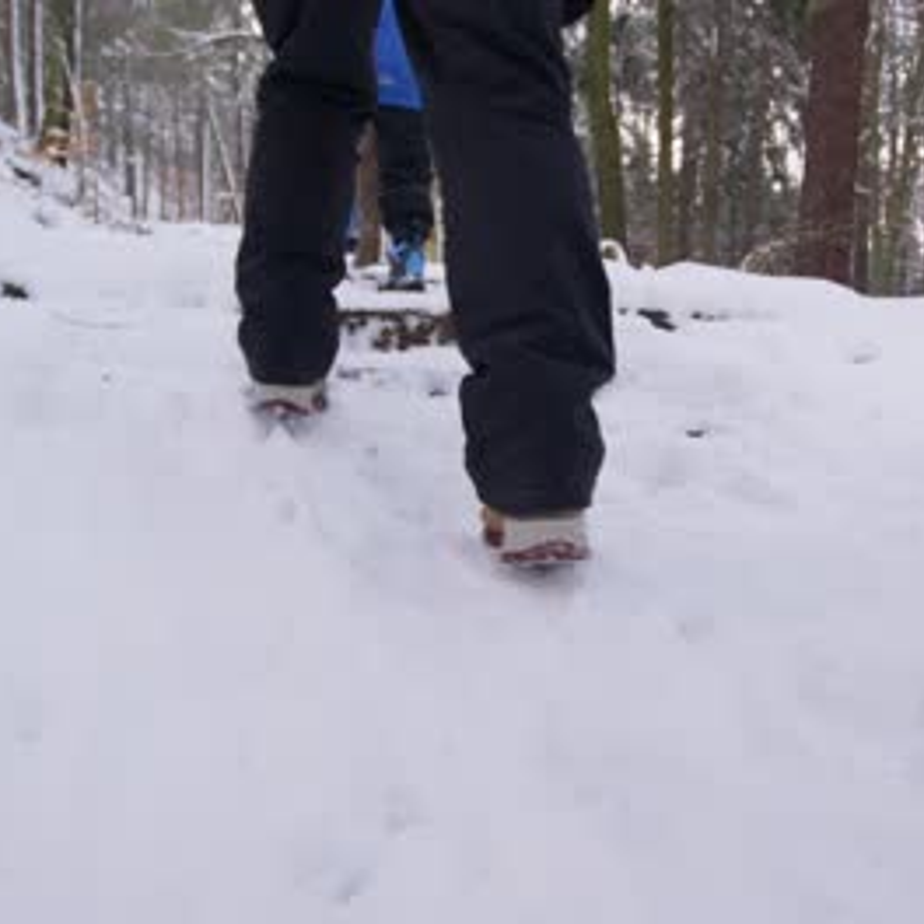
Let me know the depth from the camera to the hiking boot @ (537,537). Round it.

approx. 130 cm

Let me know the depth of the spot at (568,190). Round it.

approx. 130 cm

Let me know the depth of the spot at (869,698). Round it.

approx. 124 cm

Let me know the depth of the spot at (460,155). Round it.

approx. 131 cm

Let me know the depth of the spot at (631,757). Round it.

approx. 118 cm

